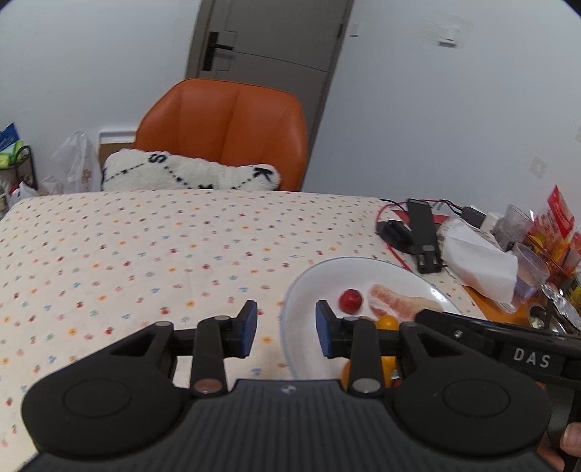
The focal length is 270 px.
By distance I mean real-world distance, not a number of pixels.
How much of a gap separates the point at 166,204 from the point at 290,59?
4.727ft

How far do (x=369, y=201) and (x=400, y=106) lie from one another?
0.812m

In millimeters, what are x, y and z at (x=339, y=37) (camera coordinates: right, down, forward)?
(318, -1289, 1316)

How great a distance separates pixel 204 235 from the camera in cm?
32.4

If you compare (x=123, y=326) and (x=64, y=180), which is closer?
(x=123, y=326)

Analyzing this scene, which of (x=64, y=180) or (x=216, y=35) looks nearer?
(x=64, y=180)

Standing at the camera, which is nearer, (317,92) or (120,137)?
(120,137)

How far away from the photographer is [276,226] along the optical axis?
37.9 centimetres

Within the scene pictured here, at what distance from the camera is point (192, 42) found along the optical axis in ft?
3.581

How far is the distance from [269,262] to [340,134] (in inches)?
54.00

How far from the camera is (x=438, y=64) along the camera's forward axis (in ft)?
2.614

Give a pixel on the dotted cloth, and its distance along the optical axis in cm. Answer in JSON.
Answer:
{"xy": [145, 254], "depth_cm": 27.1}

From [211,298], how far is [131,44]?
5.057 ft

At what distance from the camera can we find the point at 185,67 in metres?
1.181

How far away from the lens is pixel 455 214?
62.8cm

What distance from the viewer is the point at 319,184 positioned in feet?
5.647

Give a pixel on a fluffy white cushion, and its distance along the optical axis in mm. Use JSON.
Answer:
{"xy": [189, 174], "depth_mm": 612}

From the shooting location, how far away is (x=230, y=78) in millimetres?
1306

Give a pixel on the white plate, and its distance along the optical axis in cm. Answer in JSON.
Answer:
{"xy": [291, 309], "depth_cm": 21.5}

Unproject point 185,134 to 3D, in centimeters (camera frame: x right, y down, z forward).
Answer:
(-28.5, -30.0, 66.9)
